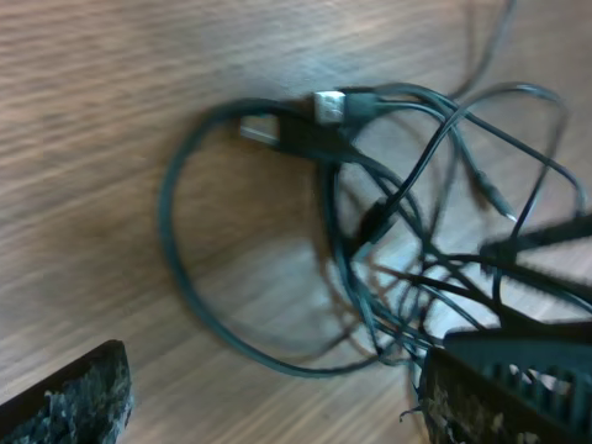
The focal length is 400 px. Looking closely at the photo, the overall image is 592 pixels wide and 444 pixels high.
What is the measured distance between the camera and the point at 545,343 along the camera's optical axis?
115 millimetres

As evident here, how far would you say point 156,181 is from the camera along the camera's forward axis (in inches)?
5.35

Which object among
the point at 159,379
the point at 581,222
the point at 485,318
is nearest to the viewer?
the point at 159,379

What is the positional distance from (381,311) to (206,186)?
0.118m

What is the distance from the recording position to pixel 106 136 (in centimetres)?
12.5

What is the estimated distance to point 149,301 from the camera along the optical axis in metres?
0.140

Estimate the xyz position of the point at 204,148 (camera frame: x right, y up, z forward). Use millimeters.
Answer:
(-33, 27, 144)

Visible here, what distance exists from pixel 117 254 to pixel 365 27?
142mm

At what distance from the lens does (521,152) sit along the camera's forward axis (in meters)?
0.270

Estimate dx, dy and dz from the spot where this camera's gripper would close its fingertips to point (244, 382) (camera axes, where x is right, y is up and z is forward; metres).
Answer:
(-0.017, -0.034, 0.073)

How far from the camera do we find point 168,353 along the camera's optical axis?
0.146 m

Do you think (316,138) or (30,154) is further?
(316,138)

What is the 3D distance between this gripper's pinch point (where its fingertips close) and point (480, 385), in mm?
44

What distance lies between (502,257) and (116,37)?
18.4 centimetres

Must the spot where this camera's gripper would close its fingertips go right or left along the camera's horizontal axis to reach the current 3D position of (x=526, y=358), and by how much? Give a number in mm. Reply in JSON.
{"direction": "right", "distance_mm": 72}

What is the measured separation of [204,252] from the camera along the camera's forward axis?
0.491ft

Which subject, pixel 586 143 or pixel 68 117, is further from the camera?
pixel 586 143

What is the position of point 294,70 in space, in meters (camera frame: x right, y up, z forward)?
(-0.001, 0.061, 0.162)

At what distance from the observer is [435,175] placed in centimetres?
22.2

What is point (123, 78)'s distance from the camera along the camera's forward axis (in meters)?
0.126

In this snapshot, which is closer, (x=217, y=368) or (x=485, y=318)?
(x=217, y=368)

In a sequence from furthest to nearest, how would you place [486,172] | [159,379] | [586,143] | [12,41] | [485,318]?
[586,143], [485,318], [486,172], [159,379], [12,41]

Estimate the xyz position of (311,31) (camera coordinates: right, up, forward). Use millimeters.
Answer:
(6, 78, 164)

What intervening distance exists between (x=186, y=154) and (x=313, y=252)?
7.1 centimetres

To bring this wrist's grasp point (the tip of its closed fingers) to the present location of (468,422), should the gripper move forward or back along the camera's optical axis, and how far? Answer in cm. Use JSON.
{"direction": "back", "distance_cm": 2.0}

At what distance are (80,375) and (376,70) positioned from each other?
0.170 metres

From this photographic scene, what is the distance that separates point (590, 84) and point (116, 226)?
35.5 cm
